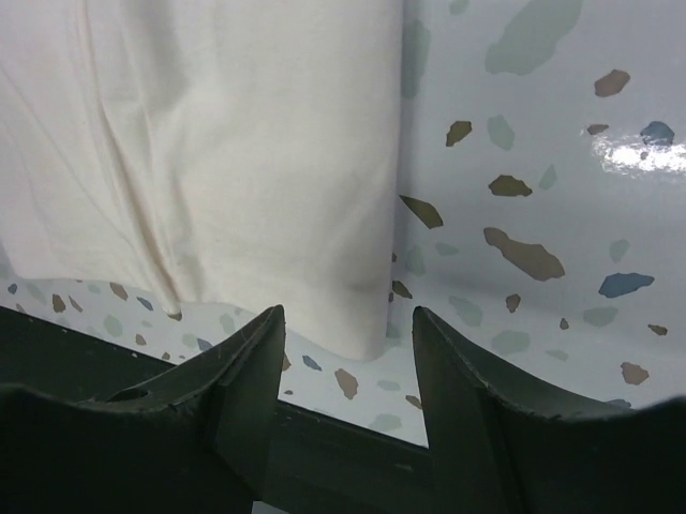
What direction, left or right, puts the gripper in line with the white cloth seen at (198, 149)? I'd say left.
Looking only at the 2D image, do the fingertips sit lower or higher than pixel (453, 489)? The fingertips are higher in the 2D image.
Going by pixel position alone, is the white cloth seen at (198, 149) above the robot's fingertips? Yes.
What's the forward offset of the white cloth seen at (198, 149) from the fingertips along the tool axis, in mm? About 69 millimeters.
